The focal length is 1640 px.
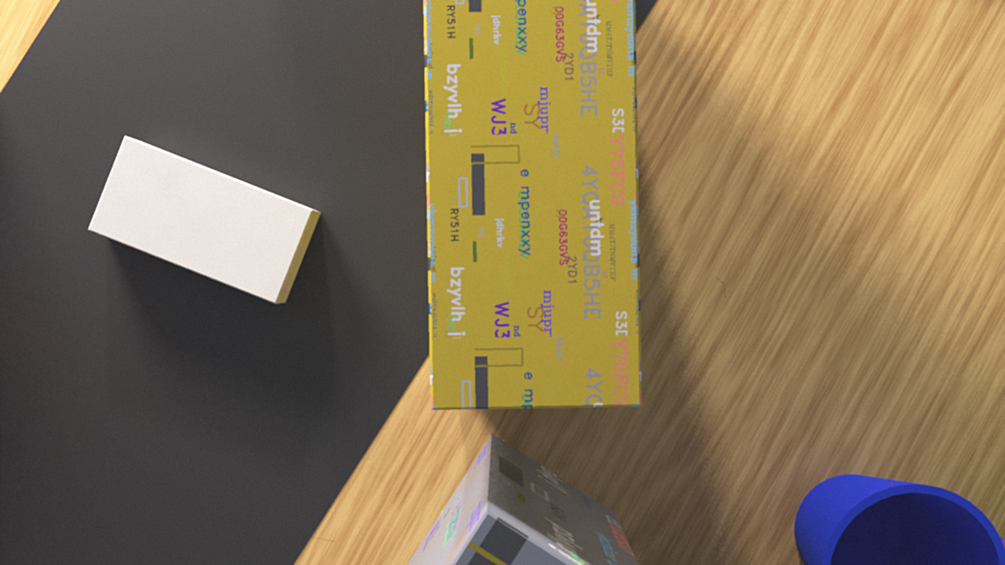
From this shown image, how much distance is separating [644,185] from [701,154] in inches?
1.07

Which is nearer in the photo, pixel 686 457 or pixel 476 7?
pixel 476 7

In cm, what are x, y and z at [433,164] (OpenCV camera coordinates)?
(-2.0, -3.5, 48.0)

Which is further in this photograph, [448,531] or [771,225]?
[771,225]

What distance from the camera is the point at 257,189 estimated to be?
654mm

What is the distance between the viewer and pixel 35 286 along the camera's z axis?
685mm

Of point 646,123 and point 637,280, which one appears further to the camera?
point 646,123

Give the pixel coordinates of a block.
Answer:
(204,220)

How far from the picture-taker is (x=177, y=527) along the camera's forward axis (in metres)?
0.686

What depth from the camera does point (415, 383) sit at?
2.250 feet

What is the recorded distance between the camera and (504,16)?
47.9cm

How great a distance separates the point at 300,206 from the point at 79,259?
0.103 meters

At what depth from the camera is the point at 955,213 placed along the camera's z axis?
2.248 ft

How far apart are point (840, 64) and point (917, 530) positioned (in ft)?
0.636

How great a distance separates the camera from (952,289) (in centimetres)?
68.5

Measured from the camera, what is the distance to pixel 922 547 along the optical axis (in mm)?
657

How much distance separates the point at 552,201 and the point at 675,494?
0.242 metres

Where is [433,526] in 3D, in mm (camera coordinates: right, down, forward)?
(-29, 101, 680)
